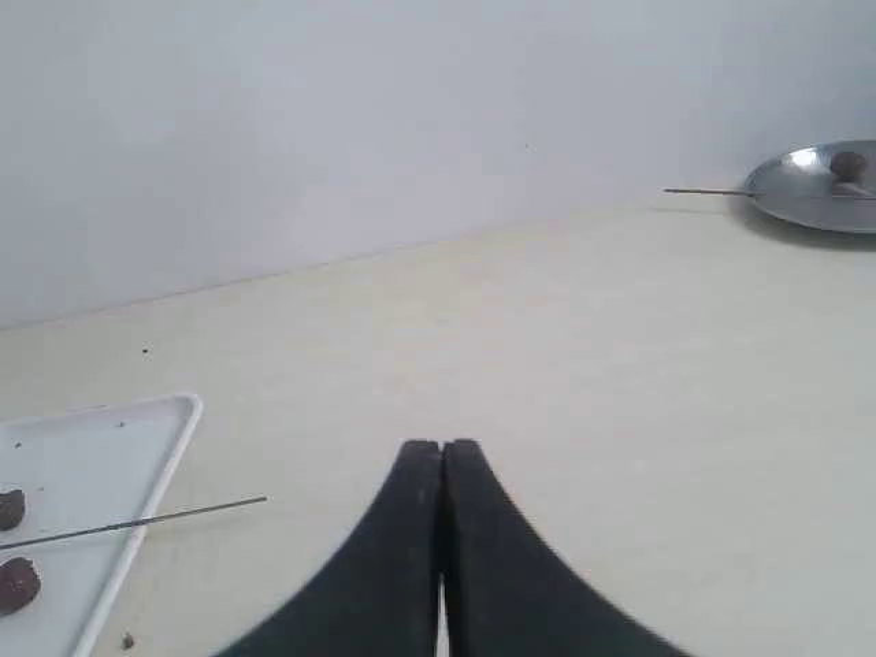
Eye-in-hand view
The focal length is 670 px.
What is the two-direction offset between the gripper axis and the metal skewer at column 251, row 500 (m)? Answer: left by 0.111 m, down by 0.185 m
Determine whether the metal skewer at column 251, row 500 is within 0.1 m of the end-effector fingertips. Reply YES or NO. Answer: NO
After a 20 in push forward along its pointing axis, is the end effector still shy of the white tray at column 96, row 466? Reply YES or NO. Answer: NO
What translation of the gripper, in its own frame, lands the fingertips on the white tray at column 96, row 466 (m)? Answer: left by 0.233 m, down by 0.198 m, forward by 0.304 m
